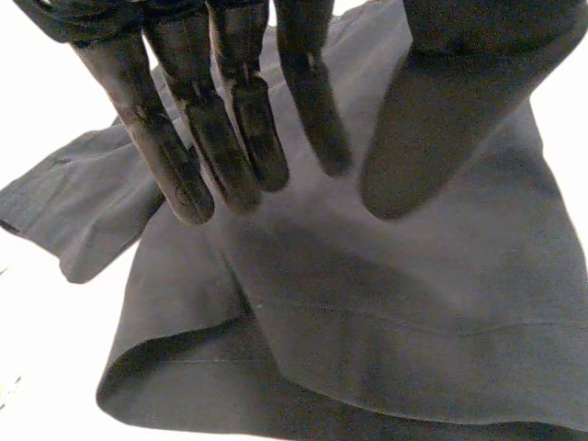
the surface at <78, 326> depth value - 10 inches
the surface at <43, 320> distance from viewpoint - 11 inches
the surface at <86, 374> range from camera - 9 inches
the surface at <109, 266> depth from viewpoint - 11 inches
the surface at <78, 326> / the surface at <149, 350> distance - 4 inches
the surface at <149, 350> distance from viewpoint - 8 inches
